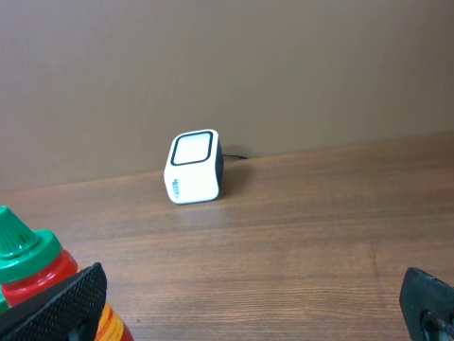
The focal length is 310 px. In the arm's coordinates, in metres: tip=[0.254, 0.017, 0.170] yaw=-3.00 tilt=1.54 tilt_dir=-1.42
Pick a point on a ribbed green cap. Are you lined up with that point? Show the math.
Ribbed green cap: at (27, 251)
Going straight down, the gripper lands: below the picture
Offset right in the picture ≈ -0.148 m
Offset up in the picture ≈ 0.075 m
Picture right, in the arm's axes = (cos(yaw), sin(yaw)) = (cos(-3.00), sin(-3.00)) = (-0.990, -0.141)
Picture up, in the arm's axes = (-sin(yaw), cos(yaw)) = (0.141, -0.990)
Move = offset right · picture right + offset up · picture up = -0.148 · (-0.990, -0.141) + 0.075 · (0.141, -0.990) = (0.157, -0.053) m
Target = tip + move = (0.254, 0.017) + (0.157, -0.053) = (0.411, -0.036) m
Distance to move = √(0.157² + (-0.053)²) = 0.166 m
Lined up (within 0.02 m)? 0.166 ≥ 0.02, so no
